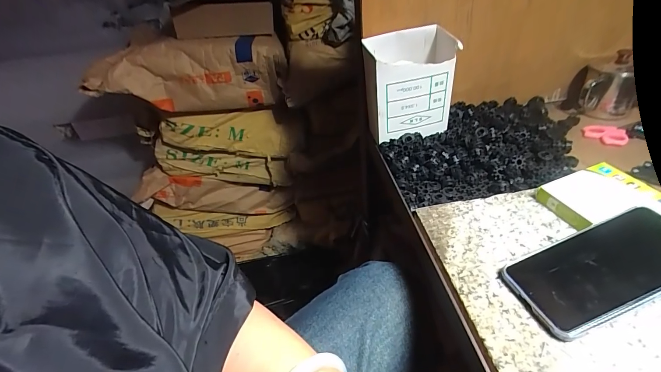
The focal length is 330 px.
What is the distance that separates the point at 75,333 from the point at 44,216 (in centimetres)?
5.2

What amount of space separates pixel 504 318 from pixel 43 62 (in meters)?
1.632

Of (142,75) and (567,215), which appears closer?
(567,215)

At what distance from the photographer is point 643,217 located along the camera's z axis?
30.7 centimetres

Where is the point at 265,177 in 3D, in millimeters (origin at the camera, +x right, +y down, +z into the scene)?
(-225, -30, 1127)

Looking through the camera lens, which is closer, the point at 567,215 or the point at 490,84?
the point at 567,215

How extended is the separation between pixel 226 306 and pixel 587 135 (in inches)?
23.13

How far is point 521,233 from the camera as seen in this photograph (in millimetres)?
354

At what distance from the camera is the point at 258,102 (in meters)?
0.945

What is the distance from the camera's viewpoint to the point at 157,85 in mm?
875

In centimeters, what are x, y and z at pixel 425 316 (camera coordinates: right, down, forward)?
(15.8, 21.6, 54.1)

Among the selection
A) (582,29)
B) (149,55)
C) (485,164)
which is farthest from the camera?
(149,55)

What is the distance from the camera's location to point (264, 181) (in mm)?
1123

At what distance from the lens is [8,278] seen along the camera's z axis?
0.130 m

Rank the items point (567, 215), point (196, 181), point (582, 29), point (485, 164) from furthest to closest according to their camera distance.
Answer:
point (196, 181) > point (582, 29) > point (485, 164) > point (567, 215)

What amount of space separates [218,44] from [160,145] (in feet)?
1.388

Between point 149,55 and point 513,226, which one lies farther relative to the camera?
point 149,55

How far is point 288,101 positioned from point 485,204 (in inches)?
23.24

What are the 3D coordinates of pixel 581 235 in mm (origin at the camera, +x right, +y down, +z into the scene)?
(243, 48, 315)

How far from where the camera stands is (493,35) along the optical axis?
539mm

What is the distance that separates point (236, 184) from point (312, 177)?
11.26 inches

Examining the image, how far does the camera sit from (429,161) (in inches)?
18.25

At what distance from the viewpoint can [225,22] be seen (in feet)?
2.842
